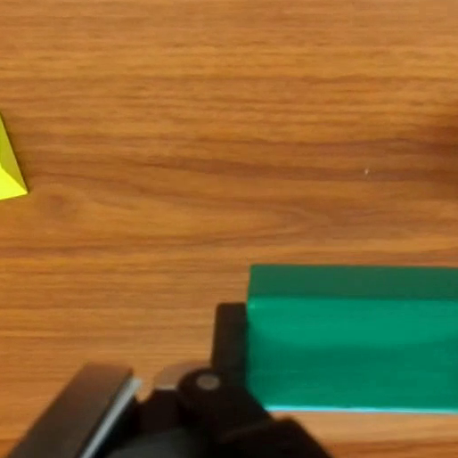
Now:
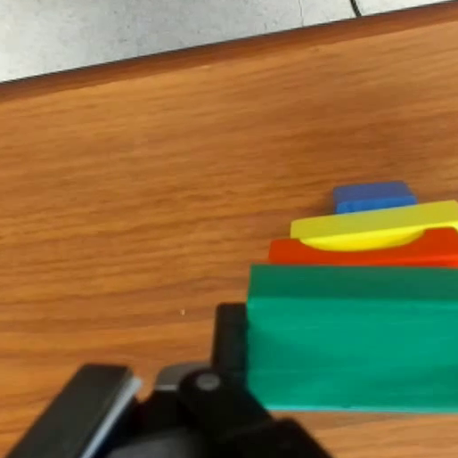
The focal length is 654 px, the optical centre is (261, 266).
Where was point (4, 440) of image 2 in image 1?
[149, 282]
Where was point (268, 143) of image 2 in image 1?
out of view
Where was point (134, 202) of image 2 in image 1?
[349, 50]
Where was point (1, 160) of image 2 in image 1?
out of view
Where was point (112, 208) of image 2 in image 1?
[325, 53]
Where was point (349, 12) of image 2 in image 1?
out of view
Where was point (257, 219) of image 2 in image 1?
out of view
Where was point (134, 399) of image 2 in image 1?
on the gripper
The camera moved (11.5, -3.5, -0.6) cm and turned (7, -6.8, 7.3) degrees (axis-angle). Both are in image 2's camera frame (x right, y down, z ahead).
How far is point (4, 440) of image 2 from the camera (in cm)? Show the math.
Same point in image 1: (149, 282)
Lens distortion: small
With the camera's turn undone = (149, 282) rotated by (-7, 6.8, -7.3) degrees = (235, 371)
Parallax in x = 235 − 4 = 231 px
Pixels from centre = 235 − 261 = -26 px
Depth = (focal length × move right − pixels from centre × move ahead) ÷ parallax = (654 × 11.5 − (-26) × (-0.6)) ÷ 231 = (7521 − 15.6) ÷ 231 = 7505.4 ÷ 231 = 32.5 cm
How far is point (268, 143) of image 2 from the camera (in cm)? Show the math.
Same point in image 1: out of view, so can't triangulate
Depth ≈ 27.3 cm
